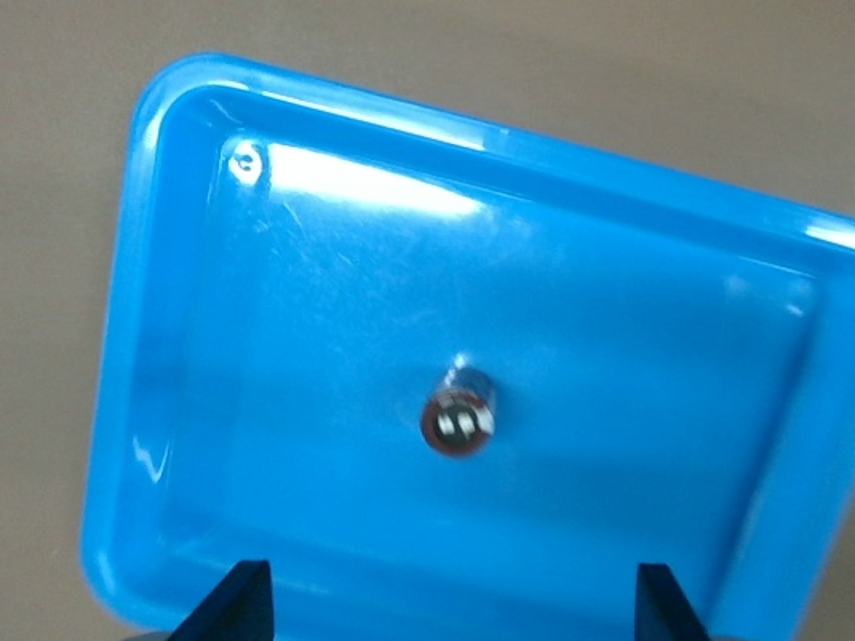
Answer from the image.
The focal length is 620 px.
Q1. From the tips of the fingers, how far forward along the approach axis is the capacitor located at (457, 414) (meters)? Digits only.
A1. 0.096

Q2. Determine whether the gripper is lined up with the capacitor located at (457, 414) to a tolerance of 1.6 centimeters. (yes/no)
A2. no

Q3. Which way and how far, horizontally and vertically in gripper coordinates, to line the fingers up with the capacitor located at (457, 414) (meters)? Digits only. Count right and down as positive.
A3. (-0.004, -0.033)

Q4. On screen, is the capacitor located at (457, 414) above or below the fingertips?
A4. above

